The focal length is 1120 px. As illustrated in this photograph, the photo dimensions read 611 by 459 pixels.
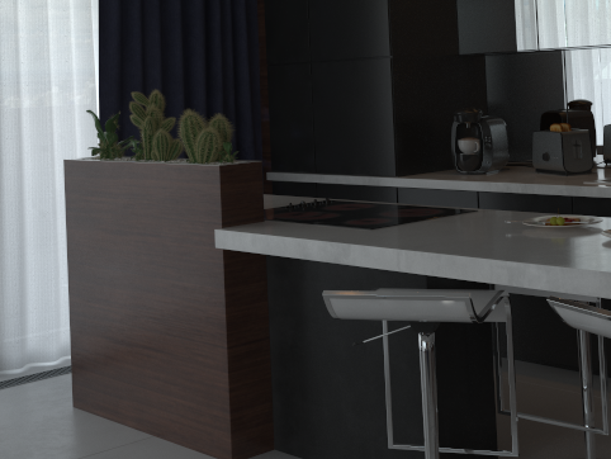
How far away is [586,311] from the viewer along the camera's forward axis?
2.45 m

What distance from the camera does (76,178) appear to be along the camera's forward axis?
4.41 metres

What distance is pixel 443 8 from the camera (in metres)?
5.37

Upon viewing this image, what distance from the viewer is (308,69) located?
561 centimetres

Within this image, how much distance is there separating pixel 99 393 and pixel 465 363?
162 centimetres

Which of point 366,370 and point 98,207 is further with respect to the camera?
point 98,207

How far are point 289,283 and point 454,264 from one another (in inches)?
37.9

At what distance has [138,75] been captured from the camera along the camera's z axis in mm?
5413

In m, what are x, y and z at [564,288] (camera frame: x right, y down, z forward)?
(0.61, 0.14, 2.65)

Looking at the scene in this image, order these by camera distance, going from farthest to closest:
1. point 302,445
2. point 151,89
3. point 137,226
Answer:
point 151,89
point 137,226
point 302,445

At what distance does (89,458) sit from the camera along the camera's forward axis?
156 inches

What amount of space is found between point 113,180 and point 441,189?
155 centimetres

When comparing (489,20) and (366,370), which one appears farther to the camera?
(489,20)

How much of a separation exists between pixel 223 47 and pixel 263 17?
0.93ft

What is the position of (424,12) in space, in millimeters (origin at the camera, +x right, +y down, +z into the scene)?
(568, -1037, 5287)

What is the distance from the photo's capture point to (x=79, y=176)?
440cm

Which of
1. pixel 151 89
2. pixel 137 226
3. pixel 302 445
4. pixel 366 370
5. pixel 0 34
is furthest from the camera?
pixel 151 89

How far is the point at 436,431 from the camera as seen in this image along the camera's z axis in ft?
9.90

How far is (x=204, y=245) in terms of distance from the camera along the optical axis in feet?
12.5

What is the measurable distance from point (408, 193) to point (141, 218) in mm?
1532

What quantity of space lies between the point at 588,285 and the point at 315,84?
317 centimetres

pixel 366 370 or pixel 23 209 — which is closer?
pixel 366 370

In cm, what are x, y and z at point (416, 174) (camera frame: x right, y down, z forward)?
(53, -26, 532)
